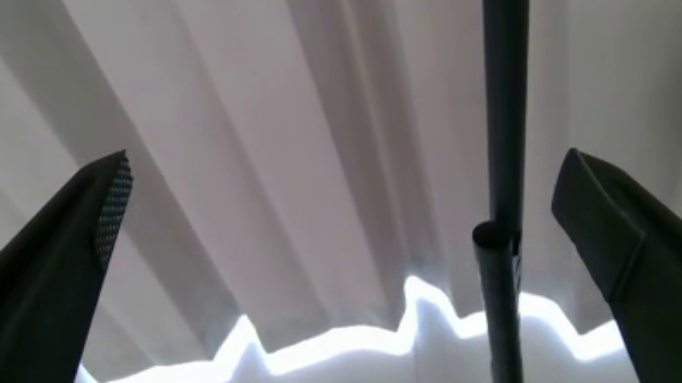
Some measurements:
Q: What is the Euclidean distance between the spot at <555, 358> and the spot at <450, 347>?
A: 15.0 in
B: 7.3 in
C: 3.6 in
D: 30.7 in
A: B
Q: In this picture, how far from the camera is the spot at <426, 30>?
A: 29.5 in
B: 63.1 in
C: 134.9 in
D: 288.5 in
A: A
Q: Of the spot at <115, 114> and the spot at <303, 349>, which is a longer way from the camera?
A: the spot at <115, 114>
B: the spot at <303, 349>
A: B
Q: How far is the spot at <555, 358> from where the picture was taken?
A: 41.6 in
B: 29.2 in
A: A
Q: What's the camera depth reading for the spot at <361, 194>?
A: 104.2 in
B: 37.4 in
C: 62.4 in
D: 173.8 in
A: B
